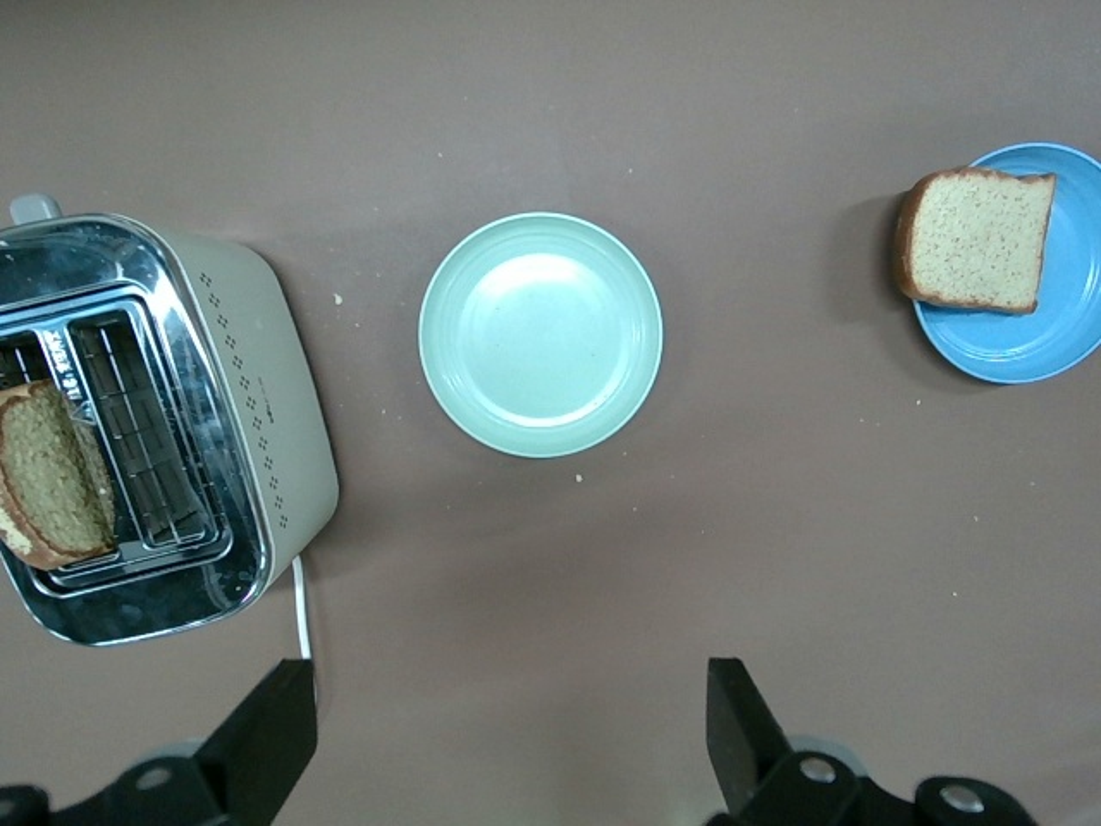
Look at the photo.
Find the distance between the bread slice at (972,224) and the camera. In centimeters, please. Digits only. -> 53.3
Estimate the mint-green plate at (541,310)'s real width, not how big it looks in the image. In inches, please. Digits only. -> 7.8
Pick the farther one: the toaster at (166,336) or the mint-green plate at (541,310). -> mint-green plate
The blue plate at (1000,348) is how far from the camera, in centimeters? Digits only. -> 58.1
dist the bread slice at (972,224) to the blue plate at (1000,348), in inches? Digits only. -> 4.7
